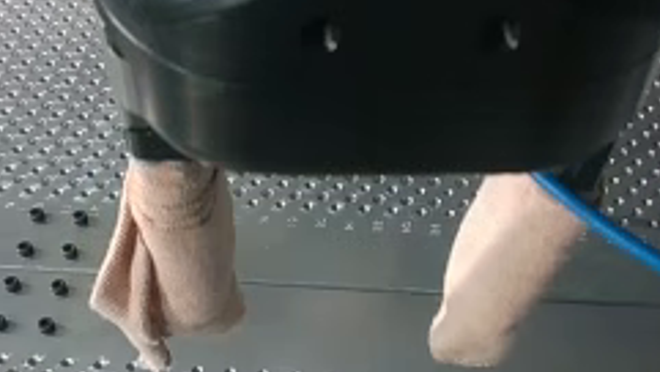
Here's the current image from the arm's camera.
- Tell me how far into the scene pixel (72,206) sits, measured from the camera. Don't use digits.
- Fifty-nine centimetres
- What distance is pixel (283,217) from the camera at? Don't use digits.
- Fifty-nine centimetres
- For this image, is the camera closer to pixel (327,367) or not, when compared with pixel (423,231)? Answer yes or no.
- Yes
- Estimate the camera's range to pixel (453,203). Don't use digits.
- Sixty centimetres
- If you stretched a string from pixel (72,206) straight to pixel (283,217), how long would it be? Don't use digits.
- Fifteen centimetres
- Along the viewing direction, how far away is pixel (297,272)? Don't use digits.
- Fifty-five centimetres
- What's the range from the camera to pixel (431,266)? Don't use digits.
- Fifty-six centimetres
